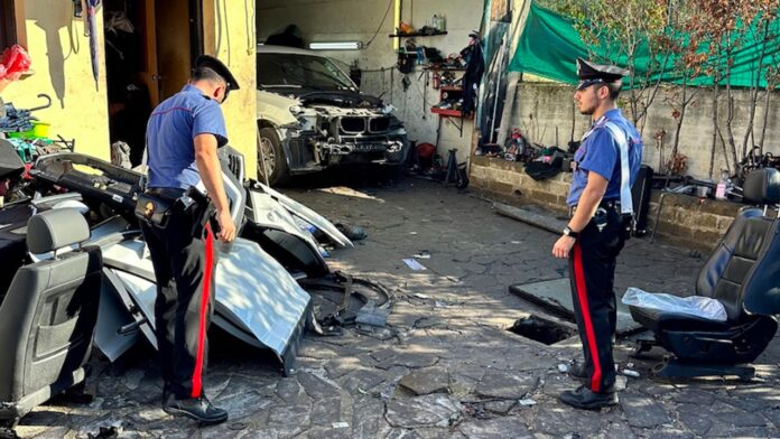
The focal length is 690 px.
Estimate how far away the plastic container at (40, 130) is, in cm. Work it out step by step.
Edge pixels: (29, 131), (49, 131)
True span parallel to the image plane ≈ 17.8 cm
Span in pixels = 49 - 29 = 20 px
Distance from the camera = focal length · true span / span in pixels = 690 · 17.8 / 20 = 614.1 cm
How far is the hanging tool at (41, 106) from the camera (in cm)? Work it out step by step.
Edge pixels: (24, 109), (52, 101)
True span parallel to the image plane ≈ 26.7 cm
Span in pixels = √((52 - 24)² + (109 - 101)²) = 29 px
Distance from the camera = focal length · true span / span in pixels = 690 · 26.7 / 29 = 635.3 cm
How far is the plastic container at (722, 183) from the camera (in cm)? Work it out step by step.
Edge pixels: (723, 170), (721, 200)
True span parallel to the image plane ≈ 31.8 cm
Span in pixels = √((723 - 721)² + (200 - 170)²) = 30 px
Distance from the camera = focal length · true span / span in pixels = 690 · 31.8 / 30 = 731.4 cm
